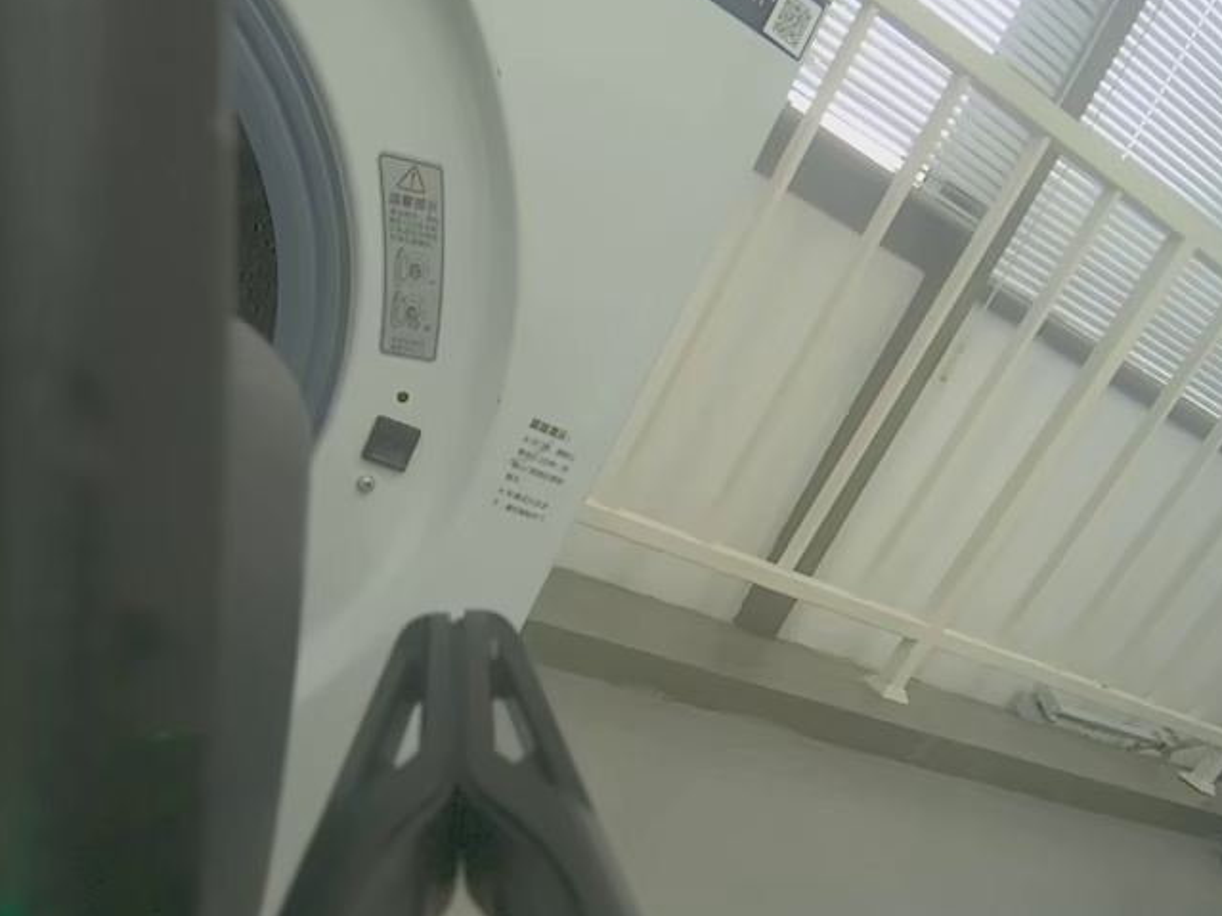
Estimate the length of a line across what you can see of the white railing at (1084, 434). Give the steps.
Real size: about 88.8 cm
Endpoints: (959, 656), (1208, 217)
Size in the image = sqrt((1208 - 959)^2 + (656 - 217)^2) = 505 px
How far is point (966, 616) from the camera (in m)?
1.85
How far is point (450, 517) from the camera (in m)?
0.44
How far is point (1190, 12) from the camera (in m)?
1.53
